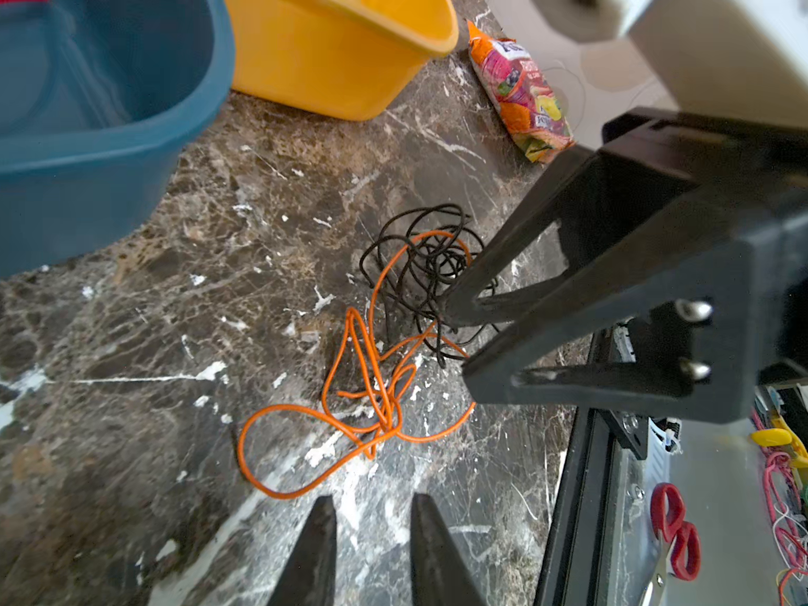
Please report the distance between the fingertips and the candy bag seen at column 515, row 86. Give it in meters. Round it.
0.39m

How far left or right, up or down, and forward or back must the fingertips move to reach the blue tray seen at column 79, row 158 (meters)? Round it.
0.05m left; 0.08m up; 0.01m forward

I'm trying to aim at the yellow plastic tray seen at column 330, row 57 — tell me the sideways and up/down shift. Give it in meters. Round it.
0.02m left; 0.11m up

